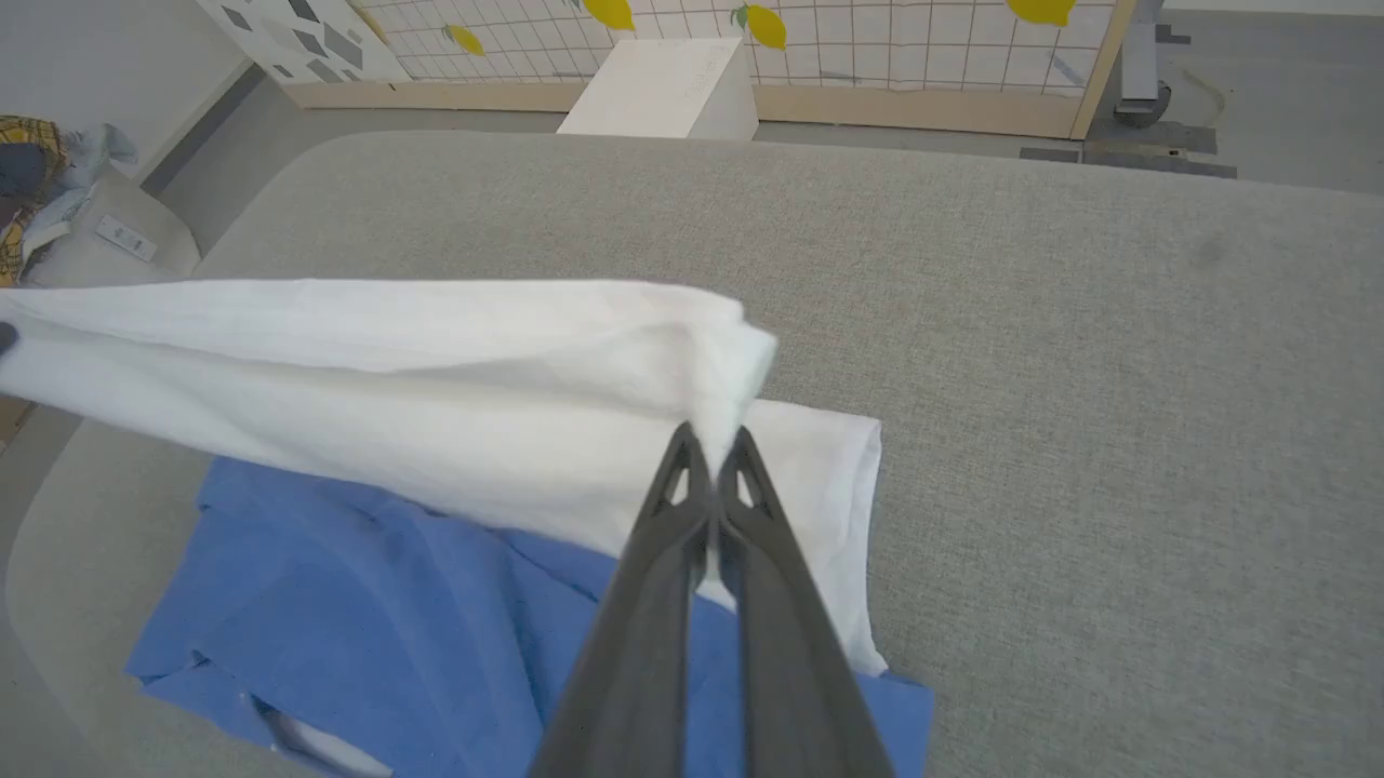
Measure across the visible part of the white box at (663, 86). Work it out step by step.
Real span ≈ 25.2 cm
Endpoints: (589, 84), (751, 89)
Span in pixels = √((751 − 589)² + (89 − 84)²) = 162 px
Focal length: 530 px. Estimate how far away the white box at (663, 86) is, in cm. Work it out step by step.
Distance = focal length × real span / span in pixels = 530 × 25.2 / 162 = 82.4 cm
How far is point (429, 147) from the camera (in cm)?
46.1
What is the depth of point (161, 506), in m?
0.336
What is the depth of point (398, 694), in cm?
20.4
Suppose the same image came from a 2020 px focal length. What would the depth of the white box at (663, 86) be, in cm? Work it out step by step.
Distance = focal length × real span / span in pixels = 2020 × 25.2 / 162 = 314.2 cm
